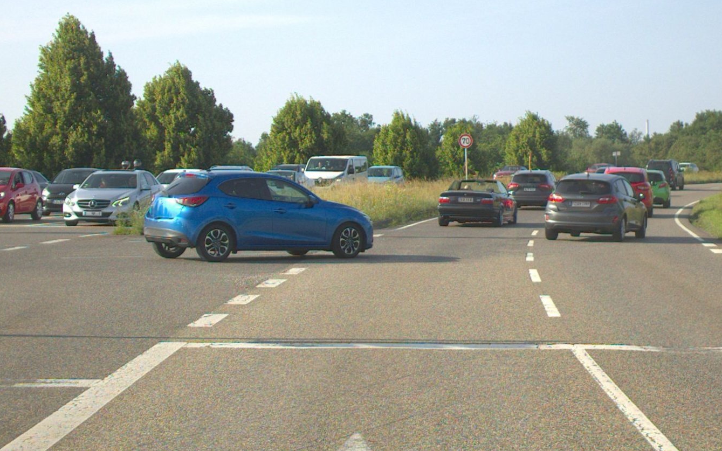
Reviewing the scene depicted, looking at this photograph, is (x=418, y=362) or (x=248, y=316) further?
(x=248, y=316)

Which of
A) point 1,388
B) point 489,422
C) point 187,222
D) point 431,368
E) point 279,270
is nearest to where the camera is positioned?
point 489,422

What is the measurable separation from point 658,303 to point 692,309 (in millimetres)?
1040

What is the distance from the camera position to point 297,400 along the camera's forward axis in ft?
40.6

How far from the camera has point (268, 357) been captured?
49.5ft

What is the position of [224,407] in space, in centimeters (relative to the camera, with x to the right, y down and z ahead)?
(-89, 117, 1203)

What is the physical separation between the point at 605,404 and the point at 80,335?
6.53 m

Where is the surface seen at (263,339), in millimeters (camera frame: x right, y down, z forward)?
(-869, 1016, 16545)

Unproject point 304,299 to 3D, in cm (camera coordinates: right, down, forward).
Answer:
(-65, 85, 2149)

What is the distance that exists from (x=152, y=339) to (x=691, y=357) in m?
4.79

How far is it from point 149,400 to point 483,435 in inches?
104

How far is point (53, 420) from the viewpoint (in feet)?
37.5

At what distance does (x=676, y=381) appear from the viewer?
44.4 feet

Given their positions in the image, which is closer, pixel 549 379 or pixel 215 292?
pixel 549 379

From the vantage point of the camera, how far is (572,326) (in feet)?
59.3

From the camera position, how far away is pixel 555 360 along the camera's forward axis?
14807 millimetres

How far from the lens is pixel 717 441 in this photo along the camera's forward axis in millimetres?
10381

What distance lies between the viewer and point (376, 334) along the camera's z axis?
674 inches

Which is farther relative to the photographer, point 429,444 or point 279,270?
point 279,270

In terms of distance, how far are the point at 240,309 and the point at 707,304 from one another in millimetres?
5480

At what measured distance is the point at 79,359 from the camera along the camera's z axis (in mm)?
14908

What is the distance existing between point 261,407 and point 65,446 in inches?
77.2

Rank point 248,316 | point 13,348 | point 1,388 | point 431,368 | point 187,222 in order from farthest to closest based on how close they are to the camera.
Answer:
1. point 187,222
2. point 248,316
3. point 13,348
4. point 431,368
5. point 1,388
